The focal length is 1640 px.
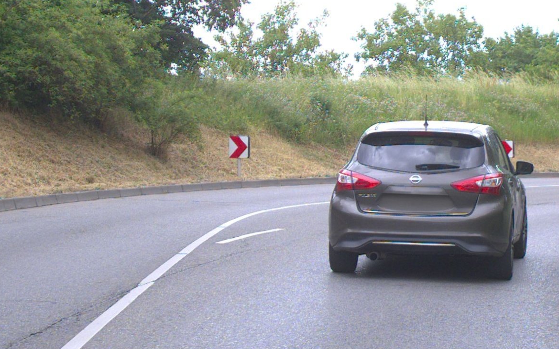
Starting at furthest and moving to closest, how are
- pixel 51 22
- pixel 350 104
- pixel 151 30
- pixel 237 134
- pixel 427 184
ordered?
pixel 350 104, pixel 237 134, pixel 151 30, pixel 51 22, pixel 427 184

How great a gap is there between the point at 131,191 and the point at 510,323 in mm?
17966

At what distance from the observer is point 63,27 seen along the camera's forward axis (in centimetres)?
3385

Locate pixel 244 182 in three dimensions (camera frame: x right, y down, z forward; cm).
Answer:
(-75, 17, 3500)

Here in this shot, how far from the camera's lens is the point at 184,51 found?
4577cm

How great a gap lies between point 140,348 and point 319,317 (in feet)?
7.41

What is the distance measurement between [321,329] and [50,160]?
69.3 feet

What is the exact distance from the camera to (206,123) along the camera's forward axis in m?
37.0

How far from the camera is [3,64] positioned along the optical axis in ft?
107

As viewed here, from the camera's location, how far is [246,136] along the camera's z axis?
1478 inches

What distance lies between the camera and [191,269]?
16.0 metres

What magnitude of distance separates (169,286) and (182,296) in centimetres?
87

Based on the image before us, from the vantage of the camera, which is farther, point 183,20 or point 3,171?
point 183,20

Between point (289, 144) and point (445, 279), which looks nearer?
point (445, 279)

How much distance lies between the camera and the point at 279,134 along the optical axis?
4383 cm

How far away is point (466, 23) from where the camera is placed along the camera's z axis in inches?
3080

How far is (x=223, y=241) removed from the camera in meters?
19.4

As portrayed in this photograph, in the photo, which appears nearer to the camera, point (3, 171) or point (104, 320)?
point (104, 320)

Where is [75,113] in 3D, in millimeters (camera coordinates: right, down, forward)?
(-4459, -1337, 36010)

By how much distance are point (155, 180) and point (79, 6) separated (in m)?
5.02

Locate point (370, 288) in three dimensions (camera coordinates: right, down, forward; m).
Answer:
(0.82, 1.02, 14.75)

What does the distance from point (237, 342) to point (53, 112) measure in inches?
972

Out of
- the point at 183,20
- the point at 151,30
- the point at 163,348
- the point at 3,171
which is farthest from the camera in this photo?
the point at 183,20
